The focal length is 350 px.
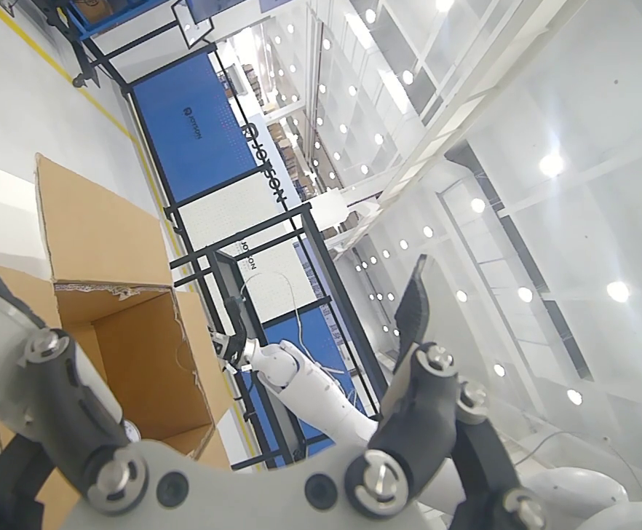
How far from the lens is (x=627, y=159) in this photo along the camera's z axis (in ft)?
14.84

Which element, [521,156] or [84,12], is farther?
[521,156]

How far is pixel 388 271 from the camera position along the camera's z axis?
20.883 ft

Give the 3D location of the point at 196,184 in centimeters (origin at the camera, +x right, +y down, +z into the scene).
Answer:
(-123.2, -80.7, 331.5)

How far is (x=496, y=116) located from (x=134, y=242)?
581.5cm

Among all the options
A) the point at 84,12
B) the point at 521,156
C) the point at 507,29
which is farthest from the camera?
the point at 521,156

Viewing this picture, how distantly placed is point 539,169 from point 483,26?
191.0 cm

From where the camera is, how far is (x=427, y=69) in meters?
4.69

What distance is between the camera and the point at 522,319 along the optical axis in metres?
5.83

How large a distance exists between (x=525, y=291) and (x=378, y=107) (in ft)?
11.20

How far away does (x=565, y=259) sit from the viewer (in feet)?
16.33

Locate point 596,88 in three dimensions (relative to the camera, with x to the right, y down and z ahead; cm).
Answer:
(335.9, -214.8, 458.6)

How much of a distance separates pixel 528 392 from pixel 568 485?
6.47 meters

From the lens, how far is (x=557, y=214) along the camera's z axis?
4.85 meters

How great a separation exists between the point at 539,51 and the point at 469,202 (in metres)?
2.20

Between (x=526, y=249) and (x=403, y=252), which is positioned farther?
(x=403, y=252)

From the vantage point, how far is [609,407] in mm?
5147

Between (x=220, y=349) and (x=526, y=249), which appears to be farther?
(x=526, y=249)

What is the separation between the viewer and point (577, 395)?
5503 millimetres

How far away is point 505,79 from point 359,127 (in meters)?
2.01

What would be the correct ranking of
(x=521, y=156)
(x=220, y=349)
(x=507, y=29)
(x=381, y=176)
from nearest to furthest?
(x=220, y=349), (x=507, y=29), (x=521, y=156), (x=381, y=176)

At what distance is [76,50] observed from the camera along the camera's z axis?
2.26 m

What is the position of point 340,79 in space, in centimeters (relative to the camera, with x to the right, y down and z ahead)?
(31.8, -287.3, 537.4)
